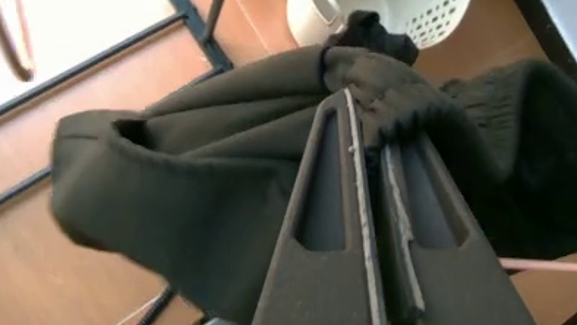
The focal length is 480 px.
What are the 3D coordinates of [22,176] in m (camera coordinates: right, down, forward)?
(-0.545, 0.027, 1.031)

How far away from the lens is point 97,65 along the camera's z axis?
1.086 metres

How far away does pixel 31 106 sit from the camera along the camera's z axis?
3.427 ft

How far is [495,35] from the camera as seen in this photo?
1380 millimetres

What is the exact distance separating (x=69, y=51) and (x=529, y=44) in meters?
1.277

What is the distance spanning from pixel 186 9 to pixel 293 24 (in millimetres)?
259

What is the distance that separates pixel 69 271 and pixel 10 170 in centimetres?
24.8

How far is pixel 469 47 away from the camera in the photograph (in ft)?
4.461

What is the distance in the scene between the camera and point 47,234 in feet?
3.539

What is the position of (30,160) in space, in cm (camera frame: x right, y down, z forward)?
(-53.4, -0.7, 103.6)

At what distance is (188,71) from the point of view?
113.6 centimetres

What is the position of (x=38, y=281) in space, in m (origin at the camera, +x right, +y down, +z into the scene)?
(-0.524, 0.250, 1.070)

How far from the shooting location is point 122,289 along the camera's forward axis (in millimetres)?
1117

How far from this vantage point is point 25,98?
3.391 feet

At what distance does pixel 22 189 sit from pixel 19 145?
0.302ft

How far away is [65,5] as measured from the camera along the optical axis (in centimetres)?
107.6
